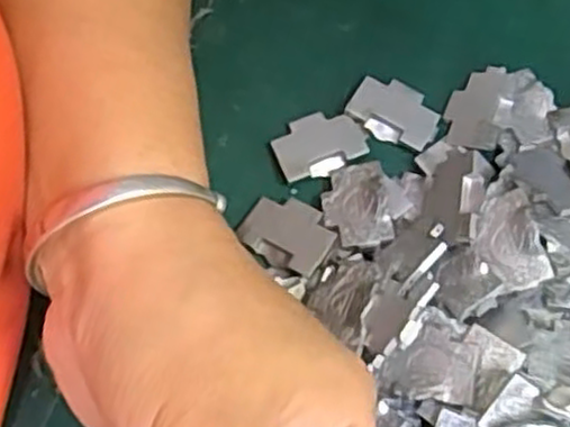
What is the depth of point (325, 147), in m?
0.320
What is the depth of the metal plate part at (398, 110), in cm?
32.6
